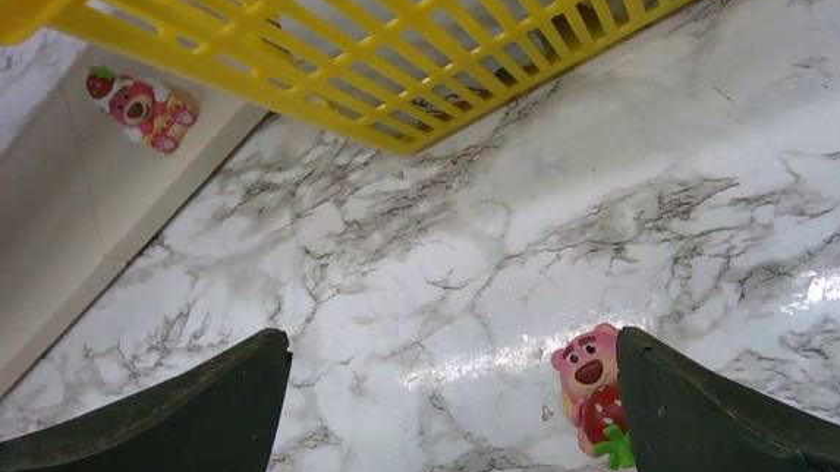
Prompt: For alignment with the yellow basket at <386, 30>, what lateral step should the arm take? Report lengths in inches. Number only. Positive means right.
Response: -1.2

Prompt: Let me know the depth of the yellow basket. Report lengths in inches. Number only.
Response: 10.1

Prompt: Quick sanity check: is the pink bear toy at <588, 368> closer than 10 inches to the end effector tips? Return a boolean.
Response: true

Prompt: Which way should the end effector shift to line up with the small red-pink toy at <157, 112>, left or right?
Response: left

Prompt: How much does the wrist need to advance for the fingertips to be even with the small red-pink toy at <157, 112>? Report lengths in inches. Number only.
Response: 11.9

